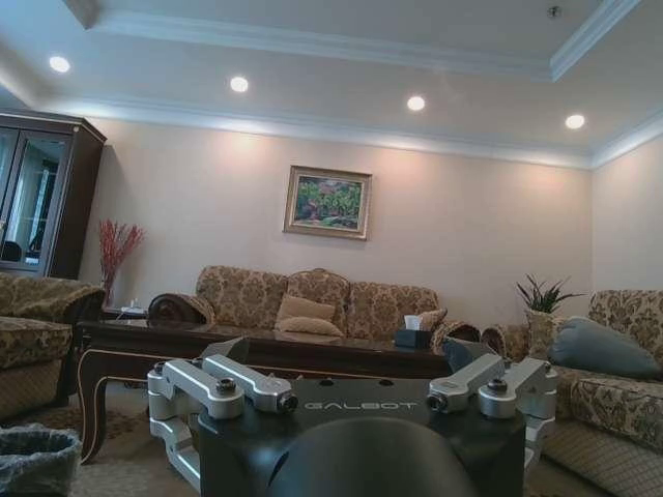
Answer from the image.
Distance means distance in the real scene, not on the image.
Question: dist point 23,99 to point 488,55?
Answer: roughly 408 cm

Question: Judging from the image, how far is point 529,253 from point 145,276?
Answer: roughly 360 cm

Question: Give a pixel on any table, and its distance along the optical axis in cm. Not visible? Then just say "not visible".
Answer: 259,355, 153 cm

